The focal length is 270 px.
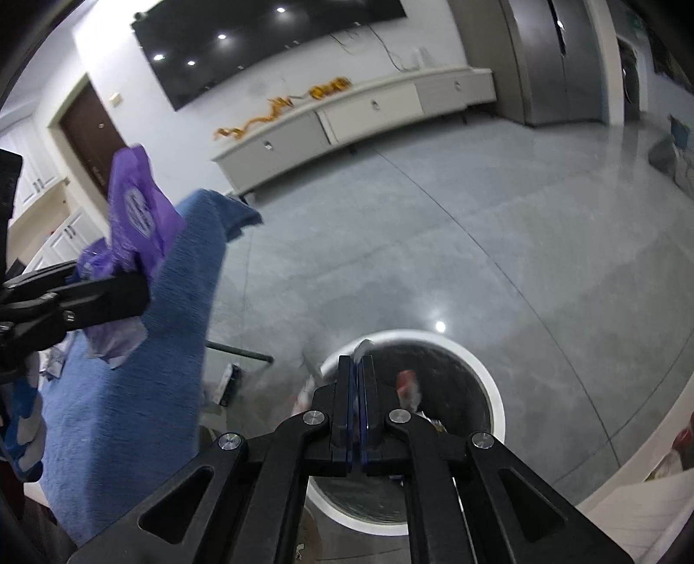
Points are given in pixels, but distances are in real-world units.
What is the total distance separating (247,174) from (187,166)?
56.5 cm

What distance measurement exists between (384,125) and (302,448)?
161.6cm

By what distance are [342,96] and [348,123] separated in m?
0.169

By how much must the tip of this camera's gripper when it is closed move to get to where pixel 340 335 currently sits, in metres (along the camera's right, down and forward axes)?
(-0.031, 0.064, 0.550)

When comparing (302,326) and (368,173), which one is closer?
(302,326)

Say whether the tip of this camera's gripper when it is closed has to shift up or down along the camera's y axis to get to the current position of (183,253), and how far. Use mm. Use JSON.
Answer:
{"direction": "up", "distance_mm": 94}

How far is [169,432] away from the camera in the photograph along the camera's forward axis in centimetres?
19.8

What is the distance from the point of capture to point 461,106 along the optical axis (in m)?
1.254

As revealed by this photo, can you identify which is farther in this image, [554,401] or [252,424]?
[252,424]

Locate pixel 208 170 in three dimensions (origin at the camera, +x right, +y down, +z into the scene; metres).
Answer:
(-0.972, -0.851, 1.486)

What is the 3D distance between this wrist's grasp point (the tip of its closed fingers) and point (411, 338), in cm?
20.0

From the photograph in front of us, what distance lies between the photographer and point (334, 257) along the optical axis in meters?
0.888

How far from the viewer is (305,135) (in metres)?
1.262

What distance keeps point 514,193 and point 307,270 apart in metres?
0.808

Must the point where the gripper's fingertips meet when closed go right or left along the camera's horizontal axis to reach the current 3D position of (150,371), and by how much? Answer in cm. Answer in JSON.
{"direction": "left", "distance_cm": 20.2}

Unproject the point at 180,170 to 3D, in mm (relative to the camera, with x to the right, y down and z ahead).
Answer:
(-1182, -862, 1415)

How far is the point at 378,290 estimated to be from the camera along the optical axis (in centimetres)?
73.2

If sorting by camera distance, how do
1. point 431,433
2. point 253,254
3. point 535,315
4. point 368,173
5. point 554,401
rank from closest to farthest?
point 431,433 → point 554,401 → point 535,315 → point 253,254 → point 368,173

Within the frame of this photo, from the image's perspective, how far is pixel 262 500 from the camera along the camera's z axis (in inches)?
1.82

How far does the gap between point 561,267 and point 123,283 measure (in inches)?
32.17

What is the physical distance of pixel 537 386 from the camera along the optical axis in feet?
1.392

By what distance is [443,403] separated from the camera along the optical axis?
34.8 cm

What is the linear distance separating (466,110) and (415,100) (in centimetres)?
53.0

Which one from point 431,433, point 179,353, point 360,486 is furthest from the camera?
point 360,486

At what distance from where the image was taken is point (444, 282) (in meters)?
0.672

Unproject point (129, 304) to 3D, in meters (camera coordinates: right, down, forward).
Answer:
(-0.085, 0.003, 0.076)

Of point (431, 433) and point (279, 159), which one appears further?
point (279, 159)
